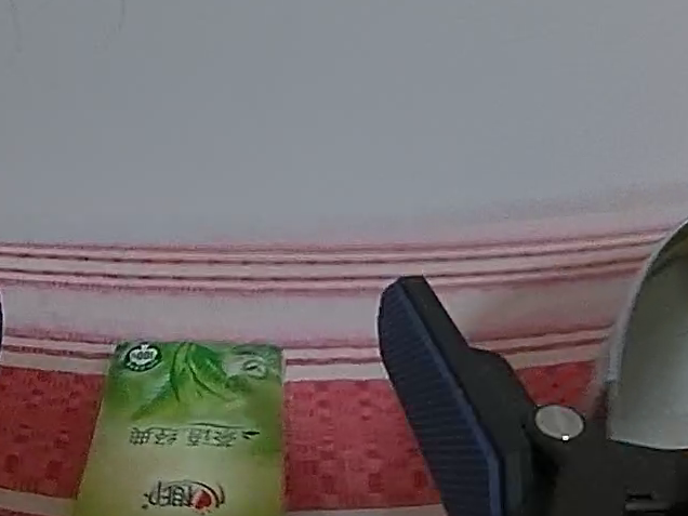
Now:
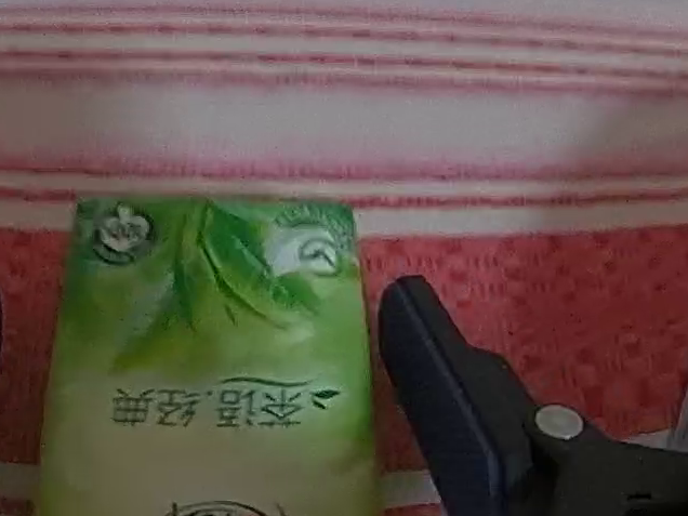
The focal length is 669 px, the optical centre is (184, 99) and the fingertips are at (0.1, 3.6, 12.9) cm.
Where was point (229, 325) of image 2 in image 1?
[198, 398]
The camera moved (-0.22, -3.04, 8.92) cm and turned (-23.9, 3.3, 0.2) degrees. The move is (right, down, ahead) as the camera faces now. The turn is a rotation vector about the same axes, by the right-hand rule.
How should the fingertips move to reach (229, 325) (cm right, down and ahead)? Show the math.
Same point in image 1: (198, 398)
Lens distortion: too large to triangulate
Depth by eye ≈ 11.0 cm
Right of the camera ≈ 0.8 cm
Down from the camera ≈ 3.9 cm
Offset = (right, down, depth) - fingertips = (0.8, 3.9, 11.0) - (0.1, 3.6, 12.9) = (0.7, 0.3, -1.9) cm
Between the fingers? yes
